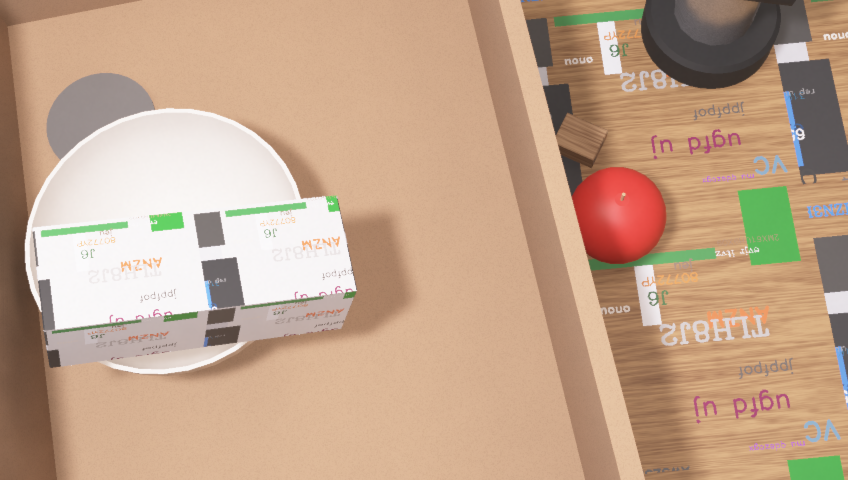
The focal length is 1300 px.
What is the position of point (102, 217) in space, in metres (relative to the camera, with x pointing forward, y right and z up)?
(0.980, -0.243, 0.017)

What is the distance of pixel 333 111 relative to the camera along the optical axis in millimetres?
1028

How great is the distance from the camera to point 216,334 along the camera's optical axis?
846mm

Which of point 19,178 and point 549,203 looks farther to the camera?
point 19,178

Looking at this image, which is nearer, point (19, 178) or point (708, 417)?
point (708, 417)

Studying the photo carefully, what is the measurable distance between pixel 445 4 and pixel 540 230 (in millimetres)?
254

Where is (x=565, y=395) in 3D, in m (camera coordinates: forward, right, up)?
(0.941, 0.103, -0.113)

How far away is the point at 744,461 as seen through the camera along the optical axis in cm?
93.0

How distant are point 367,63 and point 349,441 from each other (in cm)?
30.5

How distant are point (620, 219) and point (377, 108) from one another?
0.732ft

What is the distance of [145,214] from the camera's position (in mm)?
995

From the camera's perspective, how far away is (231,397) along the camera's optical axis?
0.954 m

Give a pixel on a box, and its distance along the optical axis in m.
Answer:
[192, 279], 0.809 m

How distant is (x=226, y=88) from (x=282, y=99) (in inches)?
1.83

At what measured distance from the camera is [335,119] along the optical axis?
1025 millimetres

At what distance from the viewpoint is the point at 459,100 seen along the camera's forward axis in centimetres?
102.8

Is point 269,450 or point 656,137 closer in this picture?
point 269,450

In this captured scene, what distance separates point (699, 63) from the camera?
3.270 ft
